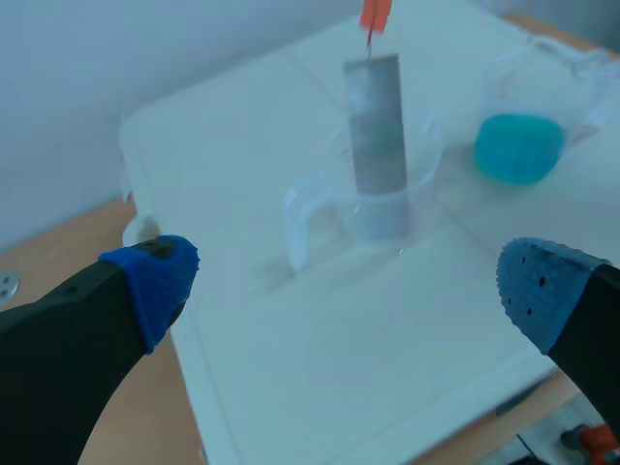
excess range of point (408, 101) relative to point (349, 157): 0.12 m
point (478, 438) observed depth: 0.45 m
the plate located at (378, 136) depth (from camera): 0.32 m
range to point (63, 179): 0.71 m
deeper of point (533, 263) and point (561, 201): point (561, 201)
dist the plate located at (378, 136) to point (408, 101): 0.18 m
